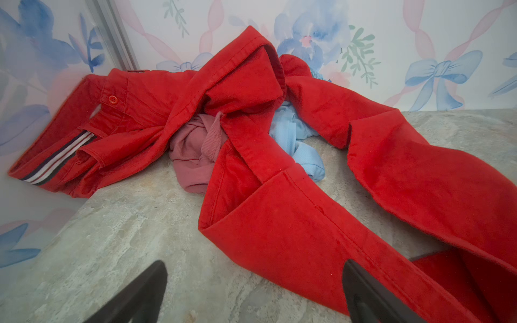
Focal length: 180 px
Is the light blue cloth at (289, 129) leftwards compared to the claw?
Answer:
no
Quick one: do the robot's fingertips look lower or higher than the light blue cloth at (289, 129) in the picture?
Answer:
lower
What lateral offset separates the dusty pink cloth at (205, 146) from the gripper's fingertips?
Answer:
61 millimetres to the left
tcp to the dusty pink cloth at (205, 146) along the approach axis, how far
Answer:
160 millimetres
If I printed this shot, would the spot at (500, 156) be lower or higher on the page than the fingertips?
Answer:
higher
